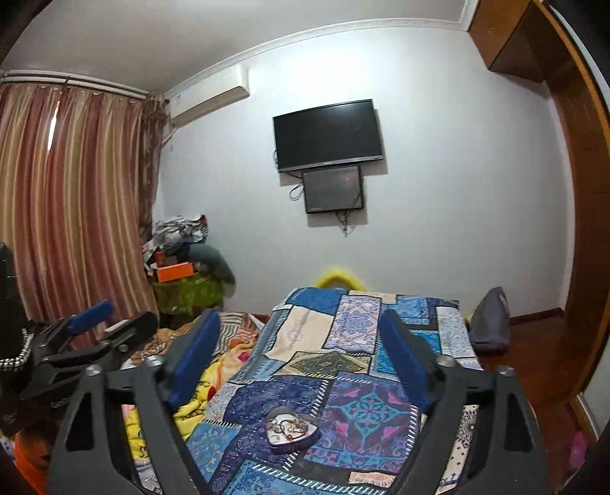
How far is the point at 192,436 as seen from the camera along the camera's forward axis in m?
0.36

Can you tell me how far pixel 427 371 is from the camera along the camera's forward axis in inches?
3.33

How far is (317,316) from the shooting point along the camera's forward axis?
2.863ft

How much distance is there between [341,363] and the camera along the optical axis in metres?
0.58

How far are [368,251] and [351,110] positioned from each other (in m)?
0.98

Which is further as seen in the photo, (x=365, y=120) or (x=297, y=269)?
(x=297, y=269)

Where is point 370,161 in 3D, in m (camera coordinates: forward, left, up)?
(1.390, -0.472, 0.586)

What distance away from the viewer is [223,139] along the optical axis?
1.78m

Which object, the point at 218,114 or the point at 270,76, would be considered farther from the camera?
the point at 218,114

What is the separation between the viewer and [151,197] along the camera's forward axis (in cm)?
196.9

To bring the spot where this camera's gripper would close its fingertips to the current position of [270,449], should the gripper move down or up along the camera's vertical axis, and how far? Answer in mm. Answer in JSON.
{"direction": "down", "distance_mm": 312}

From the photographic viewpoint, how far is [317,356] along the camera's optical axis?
65.6cm

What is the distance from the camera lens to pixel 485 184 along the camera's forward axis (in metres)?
1.17

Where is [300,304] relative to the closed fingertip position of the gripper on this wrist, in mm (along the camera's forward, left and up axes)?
(792, -13, -171)

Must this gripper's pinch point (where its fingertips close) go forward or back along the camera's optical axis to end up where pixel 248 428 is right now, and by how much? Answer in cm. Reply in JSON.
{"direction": "forward", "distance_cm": 23.1}

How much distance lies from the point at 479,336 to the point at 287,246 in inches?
59.37

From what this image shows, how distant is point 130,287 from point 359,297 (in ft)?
5.73

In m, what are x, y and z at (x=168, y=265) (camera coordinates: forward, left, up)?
(1.571, 0.962, -0.101)

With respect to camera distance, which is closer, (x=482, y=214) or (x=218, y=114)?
(x=482, y=214)

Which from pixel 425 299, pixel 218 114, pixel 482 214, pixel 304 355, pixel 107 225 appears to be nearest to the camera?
pixel 304 355

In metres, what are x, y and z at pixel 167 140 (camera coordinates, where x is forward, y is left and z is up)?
(1.997, 1.359, 1.167)

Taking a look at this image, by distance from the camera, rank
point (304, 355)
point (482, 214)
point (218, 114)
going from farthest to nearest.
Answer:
point (218, 114) → point (482, 214) → point (304, 355)

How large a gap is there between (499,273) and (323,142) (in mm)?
1574

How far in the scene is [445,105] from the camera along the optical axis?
1.15 metres

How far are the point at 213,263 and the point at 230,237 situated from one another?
0.28 m

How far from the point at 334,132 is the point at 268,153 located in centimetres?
53.2

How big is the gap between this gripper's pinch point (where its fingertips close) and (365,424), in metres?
0.38
